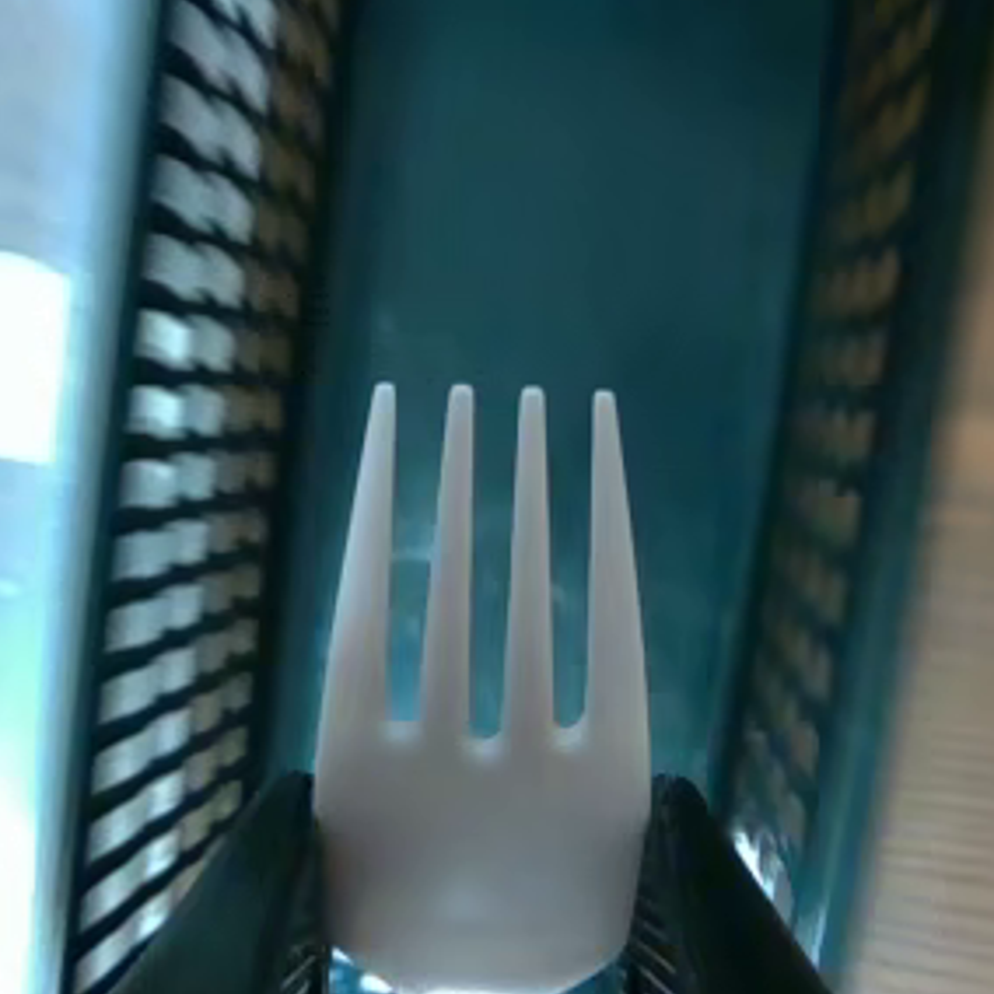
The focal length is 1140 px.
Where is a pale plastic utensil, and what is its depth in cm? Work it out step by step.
Position in the image: (477, 827)
Edge pixels: (320, 735), (645, 735)
Apparent span = 645 - 320 = 325 px
True span ≈ 2.5 cm
Depth = focal length × true span / apparent span = 1140 × 2.5 / 325 = 8.8 cm
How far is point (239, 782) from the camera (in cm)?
25.3
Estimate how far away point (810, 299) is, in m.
0.23
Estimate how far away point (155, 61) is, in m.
0.17
